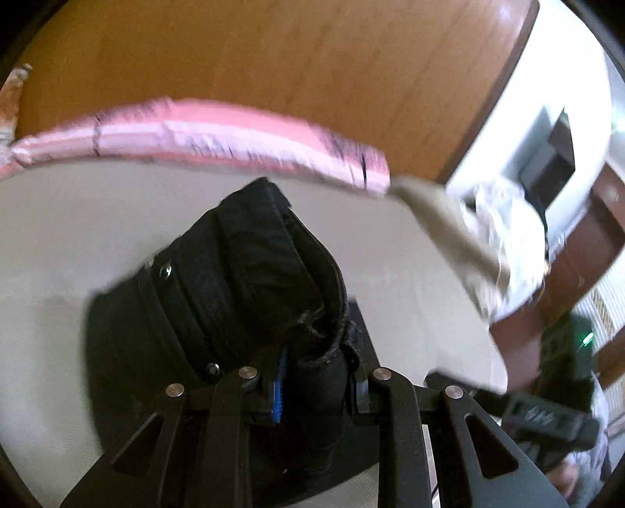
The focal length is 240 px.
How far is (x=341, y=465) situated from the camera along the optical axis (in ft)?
0.555

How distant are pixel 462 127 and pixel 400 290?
650mm

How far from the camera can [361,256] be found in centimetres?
39.9

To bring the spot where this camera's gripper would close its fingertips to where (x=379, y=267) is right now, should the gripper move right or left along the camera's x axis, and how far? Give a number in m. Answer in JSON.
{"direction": "right", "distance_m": 0.114}

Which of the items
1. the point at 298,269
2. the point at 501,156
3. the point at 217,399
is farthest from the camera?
the point at 501,156

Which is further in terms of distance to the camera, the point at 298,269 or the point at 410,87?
the point at 410,87

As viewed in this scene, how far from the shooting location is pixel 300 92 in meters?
0.469

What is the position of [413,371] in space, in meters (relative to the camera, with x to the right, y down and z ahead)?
(0.137, 0.146, 0.286)

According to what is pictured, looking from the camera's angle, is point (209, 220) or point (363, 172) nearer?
point (209, 220)

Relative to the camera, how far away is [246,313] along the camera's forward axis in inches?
4.86

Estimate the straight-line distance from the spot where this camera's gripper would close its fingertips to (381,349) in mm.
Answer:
198

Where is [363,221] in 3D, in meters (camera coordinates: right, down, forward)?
(0.101, -0.088, 0.480)

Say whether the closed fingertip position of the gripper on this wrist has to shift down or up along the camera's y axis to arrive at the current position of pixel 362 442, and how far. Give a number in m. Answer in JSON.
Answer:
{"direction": "down", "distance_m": 0.147}

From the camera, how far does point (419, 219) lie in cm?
68.7

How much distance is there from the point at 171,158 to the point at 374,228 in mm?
414

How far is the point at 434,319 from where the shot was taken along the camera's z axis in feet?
1.231

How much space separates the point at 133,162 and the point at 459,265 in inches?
35.44

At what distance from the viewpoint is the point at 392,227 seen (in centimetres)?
52.4

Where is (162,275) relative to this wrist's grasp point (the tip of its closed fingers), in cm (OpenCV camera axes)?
(-10.0, -2.7, 0.7)

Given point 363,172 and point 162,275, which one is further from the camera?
point 363,172

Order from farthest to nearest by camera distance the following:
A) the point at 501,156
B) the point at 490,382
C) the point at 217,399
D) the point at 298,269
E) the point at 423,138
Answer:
1. the point at 501,156
2. the point at 423,138
3. the point at 490,382
4. the point at 298,269
5. the point at 217,399

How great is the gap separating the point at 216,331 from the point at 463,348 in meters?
0.420

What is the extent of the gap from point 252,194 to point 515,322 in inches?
50.32

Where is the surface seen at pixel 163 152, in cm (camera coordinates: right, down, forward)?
(-25.5, -19.0, 31.7)

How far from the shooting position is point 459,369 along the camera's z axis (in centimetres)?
32.1

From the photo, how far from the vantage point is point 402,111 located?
54.8 cm

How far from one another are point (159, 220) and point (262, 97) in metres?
0.391
